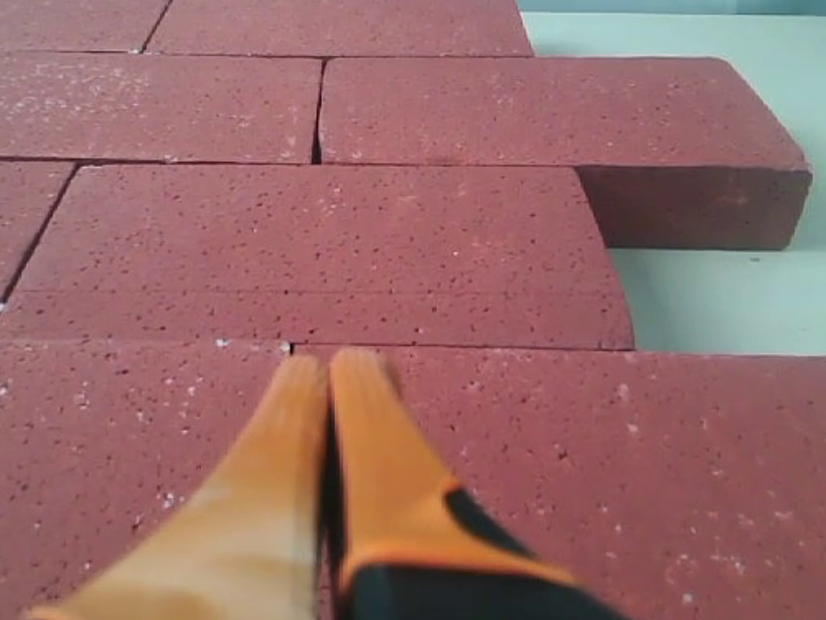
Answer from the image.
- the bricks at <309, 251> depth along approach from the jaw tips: 207 millimeters
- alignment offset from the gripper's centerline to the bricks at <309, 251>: 9 millimeters left and 66 millimeters down
